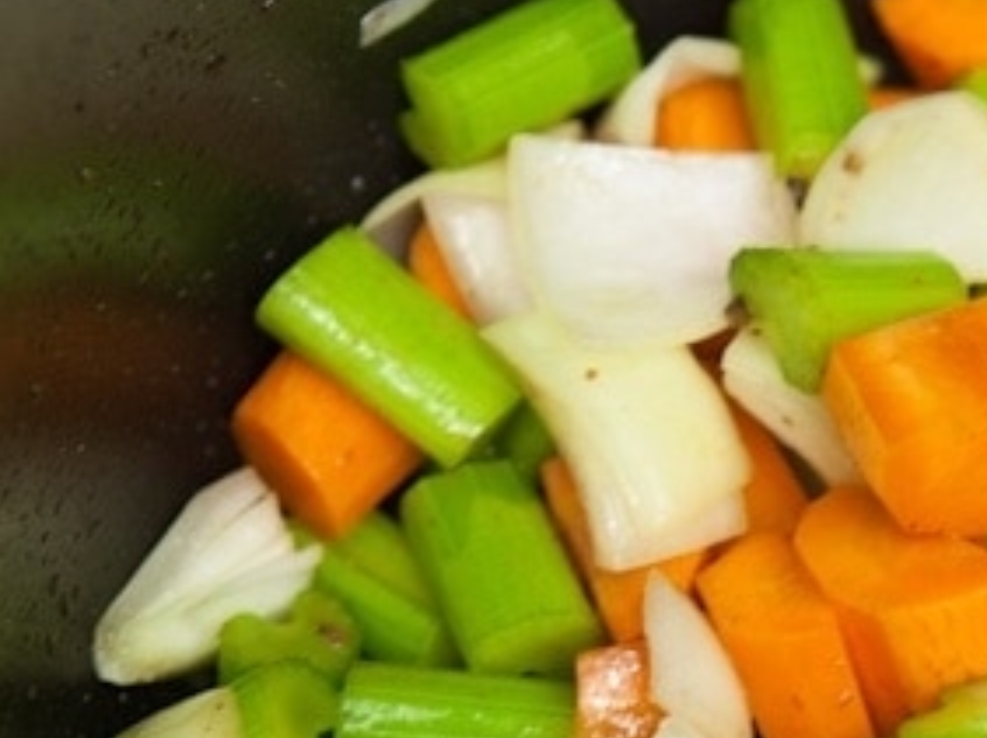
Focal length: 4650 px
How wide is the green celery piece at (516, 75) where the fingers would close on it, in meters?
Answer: 0.012 m.
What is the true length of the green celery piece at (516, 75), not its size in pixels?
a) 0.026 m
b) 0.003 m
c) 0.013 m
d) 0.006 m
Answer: a) 0.026 m
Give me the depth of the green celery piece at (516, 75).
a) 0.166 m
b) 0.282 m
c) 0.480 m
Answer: c) 0.480 m
